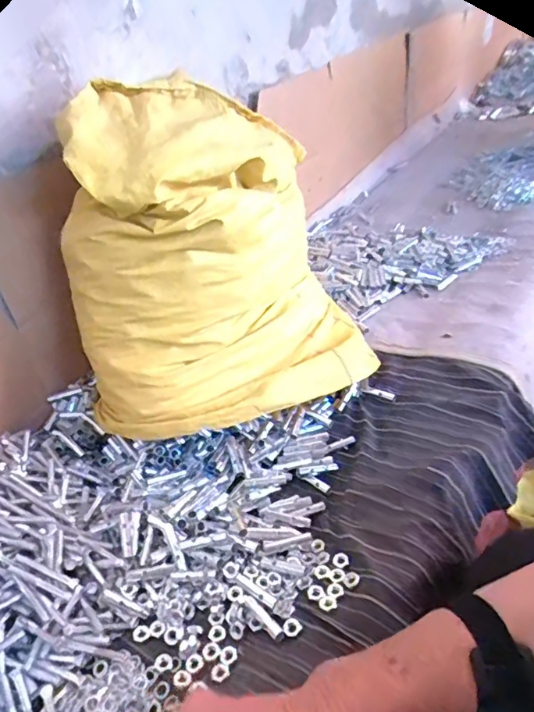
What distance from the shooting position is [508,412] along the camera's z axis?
0.58m

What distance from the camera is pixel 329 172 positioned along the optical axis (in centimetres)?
121.7

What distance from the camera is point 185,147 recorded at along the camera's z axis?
47.2 cm

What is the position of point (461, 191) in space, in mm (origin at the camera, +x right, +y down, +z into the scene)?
(487, -411, 1266)

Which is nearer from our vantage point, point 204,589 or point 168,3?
point 204,589

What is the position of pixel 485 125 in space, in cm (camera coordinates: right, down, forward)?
(67.2, -70.8, 155.4)

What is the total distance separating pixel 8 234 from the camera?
0.56 meters

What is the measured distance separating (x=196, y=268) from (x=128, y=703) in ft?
1.22

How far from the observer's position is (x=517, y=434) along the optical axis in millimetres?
575

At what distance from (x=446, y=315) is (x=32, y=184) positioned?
0.57 meters

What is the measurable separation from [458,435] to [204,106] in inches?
17.07

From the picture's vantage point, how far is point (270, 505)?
50.8 centimetres

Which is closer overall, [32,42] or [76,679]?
[76,679]

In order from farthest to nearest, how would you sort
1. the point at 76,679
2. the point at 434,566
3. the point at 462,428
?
the point at 462,428 → the point at 434,566 → the point at 76,679

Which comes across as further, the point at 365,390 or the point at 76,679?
the point at 365,390

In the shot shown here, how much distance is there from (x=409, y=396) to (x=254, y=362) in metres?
0.19

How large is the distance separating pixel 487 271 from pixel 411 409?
1.294 ft

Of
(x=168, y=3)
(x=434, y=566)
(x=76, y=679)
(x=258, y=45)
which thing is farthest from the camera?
(x=258, y=45)

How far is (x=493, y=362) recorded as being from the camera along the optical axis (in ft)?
2.11

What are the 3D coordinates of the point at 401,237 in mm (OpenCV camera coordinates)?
(248, -218, 934)

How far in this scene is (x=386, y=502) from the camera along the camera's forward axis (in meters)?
0.49

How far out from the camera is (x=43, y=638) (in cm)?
40.6

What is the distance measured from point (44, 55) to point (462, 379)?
0.61 meters
